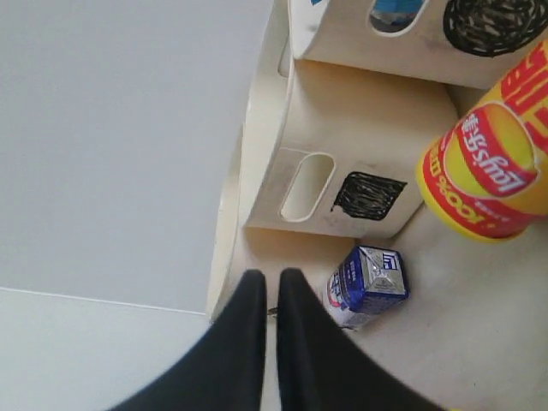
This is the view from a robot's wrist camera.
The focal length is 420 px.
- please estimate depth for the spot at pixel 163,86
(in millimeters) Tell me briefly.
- The spot at pixel 163,86 sits 556 mm from the camera.
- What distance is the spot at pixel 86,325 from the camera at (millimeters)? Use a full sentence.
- From the viewpoint of this photo, the spot at pixel 86,325 is 921 mm away.
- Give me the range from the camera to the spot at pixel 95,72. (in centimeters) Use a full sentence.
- The z-distance from the camera to the spot at pixel 95,72 is 53.4 cm.
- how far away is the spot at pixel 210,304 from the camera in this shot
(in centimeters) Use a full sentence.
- In this image, the depth of the spot at pixel 210,304 is roughly 54.9 cm.
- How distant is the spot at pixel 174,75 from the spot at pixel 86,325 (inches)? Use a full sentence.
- A straight line from the spot at pixel 86,325 to the spot at pixel 174,75 would be 25.4 in long.
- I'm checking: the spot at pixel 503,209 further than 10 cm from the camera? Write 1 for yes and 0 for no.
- 1
